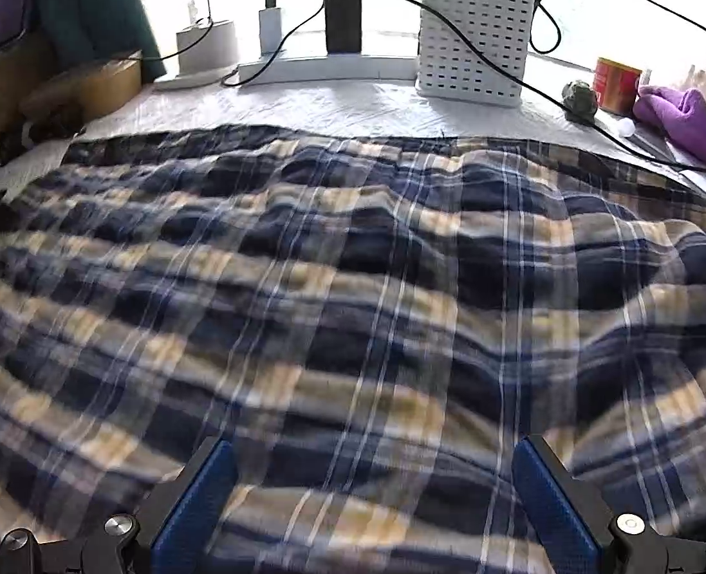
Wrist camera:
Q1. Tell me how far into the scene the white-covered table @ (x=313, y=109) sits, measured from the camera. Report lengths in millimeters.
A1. 314mm

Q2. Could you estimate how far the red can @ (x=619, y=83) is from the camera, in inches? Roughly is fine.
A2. 13in

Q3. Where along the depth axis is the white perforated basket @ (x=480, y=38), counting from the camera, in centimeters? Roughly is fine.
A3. 28cm

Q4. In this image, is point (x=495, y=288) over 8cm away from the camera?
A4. Yes

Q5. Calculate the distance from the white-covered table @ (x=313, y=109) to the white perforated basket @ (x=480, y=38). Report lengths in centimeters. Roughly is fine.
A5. 16cm

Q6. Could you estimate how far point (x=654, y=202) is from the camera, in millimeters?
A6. 149mm

